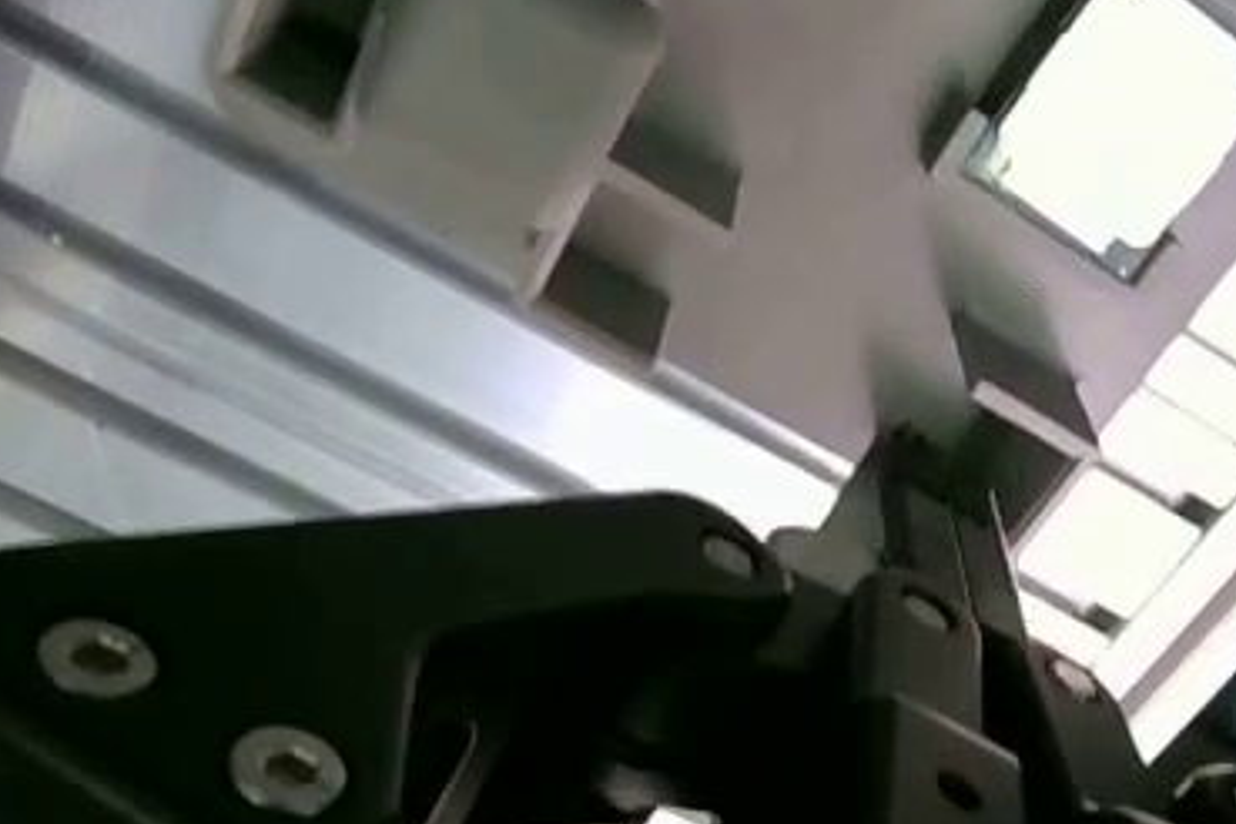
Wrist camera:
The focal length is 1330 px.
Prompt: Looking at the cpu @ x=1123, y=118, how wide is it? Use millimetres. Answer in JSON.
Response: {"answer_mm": 44}

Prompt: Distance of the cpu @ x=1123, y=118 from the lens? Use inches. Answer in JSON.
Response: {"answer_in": 11}

